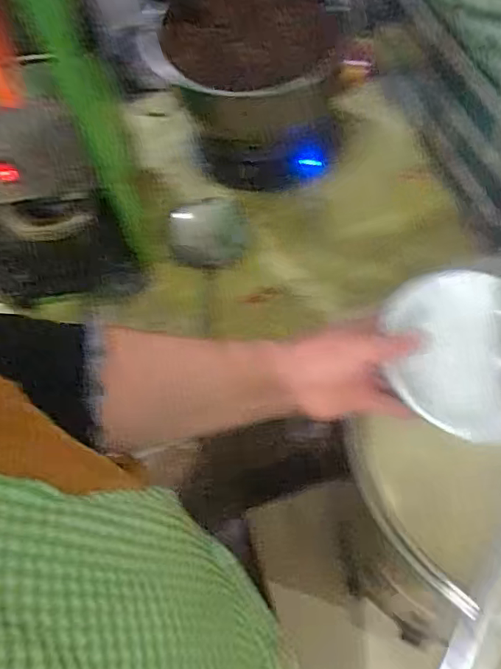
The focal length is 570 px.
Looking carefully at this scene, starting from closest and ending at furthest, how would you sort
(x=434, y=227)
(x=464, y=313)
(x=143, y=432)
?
(x=143, y=432), (x=464, y=313), (x=434, y=227)

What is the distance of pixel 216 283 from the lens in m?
0.826

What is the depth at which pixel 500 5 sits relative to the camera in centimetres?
60.5

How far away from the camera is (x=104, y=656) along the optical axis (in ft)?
0.752

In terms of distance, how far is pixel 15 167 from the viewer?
0.632 m

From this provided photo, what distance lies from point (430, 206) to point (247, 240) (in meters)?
0.277

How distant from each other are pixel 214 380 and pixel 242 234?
0.422 metres

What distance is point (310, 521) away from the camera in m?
0.942

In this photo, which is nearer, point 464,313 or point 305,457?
point 464,313

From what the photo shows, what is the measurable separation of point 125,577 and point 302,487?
0.751 m

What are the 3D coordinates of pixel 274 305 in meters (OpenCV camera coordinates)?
(0.035, -0.041, 0.813)

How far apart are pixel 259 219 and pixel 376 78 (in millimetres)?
363

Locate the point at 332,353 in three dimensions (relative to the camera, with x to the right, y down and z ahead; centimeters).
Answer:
(6.7, 1.6, 46.2)

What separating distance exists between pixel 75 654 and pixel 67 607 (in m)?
0.018

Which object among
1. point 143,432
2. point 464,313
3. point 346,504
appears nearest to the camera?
point 143,432

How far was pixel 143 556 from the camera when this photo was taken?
279mm

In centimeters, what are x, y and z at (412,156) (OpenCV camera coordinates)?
(26.2, -28.6, 90.5)

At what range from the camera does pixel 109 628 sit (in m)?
0.239

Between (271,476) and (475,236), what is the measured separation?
1.706 ft

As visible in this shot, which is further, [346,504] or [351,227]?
[346,504]

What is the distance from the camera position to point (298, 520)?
0.949 meters

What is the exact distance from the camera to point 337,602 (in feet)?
2.834

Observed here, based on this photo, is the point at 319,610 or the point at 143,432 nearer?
the point at 143,432
